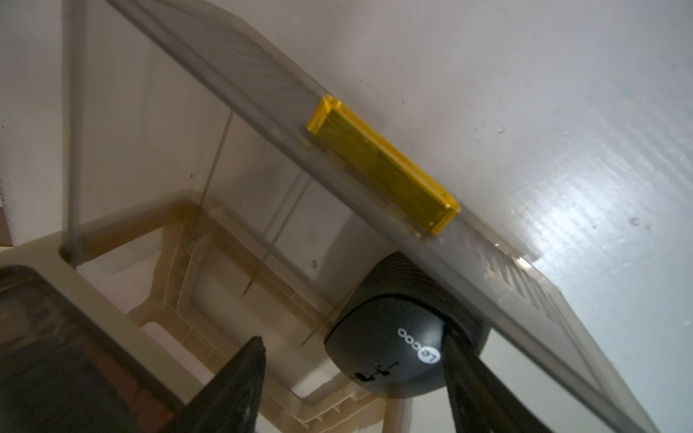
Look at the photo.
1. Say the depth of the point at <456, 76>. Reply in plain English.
Looking through the camera, the point at <456, 76> is about 10.2 centimetres away.
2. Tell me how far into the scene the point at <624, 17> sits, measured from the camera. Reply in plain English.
Seen from the camera, the point at <624, 17> lies at a depth of 8.1 centimetres.
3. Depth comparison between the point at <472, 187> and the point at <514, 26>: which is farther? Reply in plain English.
In terms of distance to the camera, between the point at <472, 187> and the point at <514, 26> the larger belongs to the point at <472, 187>.
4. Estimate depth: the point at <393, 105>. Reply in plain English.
Measured from the camera, the point at <393, 105> is 11.4 centimetres away.
